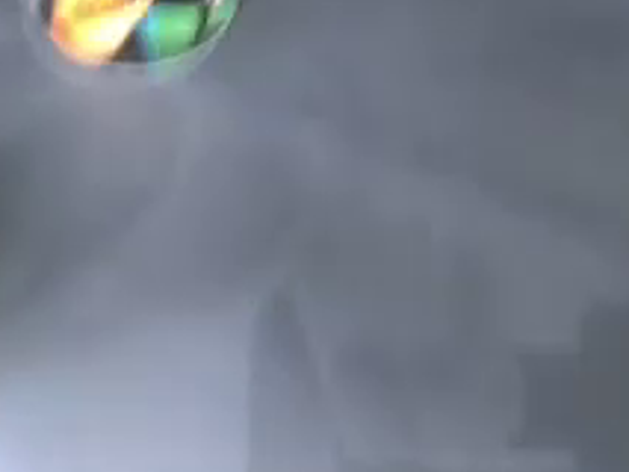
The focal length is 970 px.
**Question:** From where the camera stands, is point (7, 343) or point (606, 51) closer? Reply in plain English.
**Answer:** Looking at point (7, 343) and point (606, 51), the camera sits closer to point (7, 343).

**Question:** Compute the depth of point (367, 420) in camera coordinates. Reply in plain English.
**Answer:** The distance between the lens and point (367, 420) is 24.7 centimeters.

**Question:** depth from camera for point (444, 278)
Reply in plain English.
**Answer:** The estimated depth of point (444, 278) from the camera is 26.4 centimeters.

